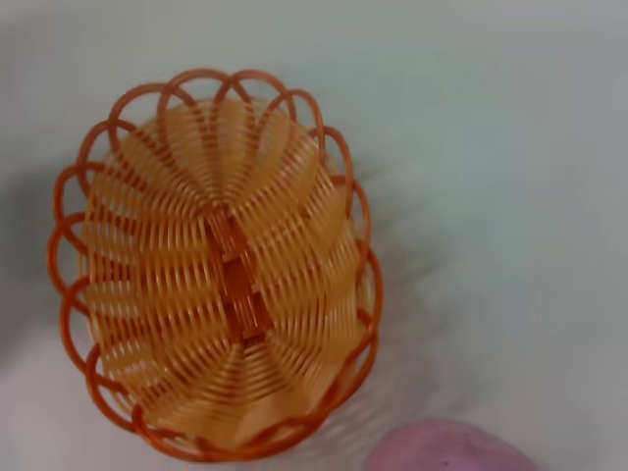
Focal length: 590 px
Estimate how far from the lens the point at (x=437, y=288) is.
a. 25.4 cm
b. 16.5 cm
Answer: a
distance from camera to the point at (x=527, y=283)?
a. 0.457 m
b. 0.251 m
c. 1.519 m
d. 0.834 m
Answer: b
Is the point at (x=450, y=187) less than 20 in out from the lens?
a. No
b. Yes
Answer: b
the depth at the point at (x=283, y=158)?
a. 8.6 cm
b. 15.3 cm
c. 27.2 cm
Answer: c
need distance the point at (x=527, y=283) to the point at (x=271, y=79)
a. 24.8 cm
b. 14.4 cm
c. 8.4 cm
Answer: b
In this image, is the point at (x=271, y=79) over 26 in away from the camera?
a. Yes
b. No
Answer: b
